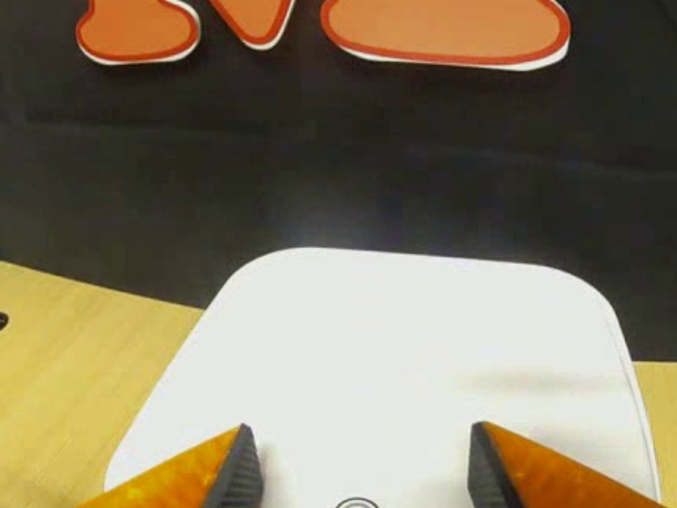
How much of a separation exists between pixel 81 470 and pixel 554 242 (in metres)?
0.542

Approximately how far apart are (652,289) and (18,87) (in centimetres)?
62.3

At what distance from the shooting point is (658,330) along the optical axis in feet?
1.411

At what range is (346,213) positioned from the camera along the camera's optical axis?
40.2cm

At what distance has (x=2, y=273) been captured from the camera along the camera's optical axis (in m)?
0.724

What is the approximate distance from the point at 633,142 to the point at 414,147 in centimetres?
15.2

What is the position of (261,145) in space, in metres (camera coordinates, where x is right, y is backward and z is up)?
(-0.058, -0.367, 0.091)

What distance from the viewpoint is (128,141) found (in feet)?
1.314

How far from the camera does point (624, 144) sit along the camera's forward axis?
28.9 centimetres

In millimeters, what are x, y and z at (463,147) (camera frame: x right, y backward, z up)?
(84, -325, 80)

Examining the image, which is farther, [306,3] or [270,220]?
[270,220]

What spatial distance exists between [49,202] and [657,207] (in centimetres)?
61.7

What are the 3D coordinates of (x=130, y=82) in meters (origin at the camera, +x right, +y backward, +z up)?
(-0.163, -0.347, 0.147)

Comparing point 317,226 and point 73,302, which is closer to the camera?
point 317,226

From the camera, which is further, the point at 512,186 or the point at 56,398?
the point at 56,398

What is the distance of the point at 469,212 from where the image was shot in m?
0.370

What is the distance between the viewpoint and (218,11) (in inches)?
10.93

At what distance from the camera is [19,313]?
25.58 inches

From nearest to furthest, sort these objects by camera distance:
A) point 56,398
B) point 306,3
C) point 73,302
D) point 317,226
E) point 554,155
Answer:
point 306,3, point 554,155, point 317,226, point 56,398, point 73,302

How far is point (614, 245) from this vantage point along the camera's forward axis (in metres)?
0.360

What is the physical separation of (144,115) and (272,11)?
0.524 feet

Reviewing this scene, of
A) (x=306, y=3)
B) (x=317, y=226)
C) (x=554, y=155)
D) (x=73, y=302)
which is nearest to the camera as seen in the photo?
(x=306, y=3)

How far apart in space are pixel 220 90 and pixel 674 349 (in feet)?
1.717
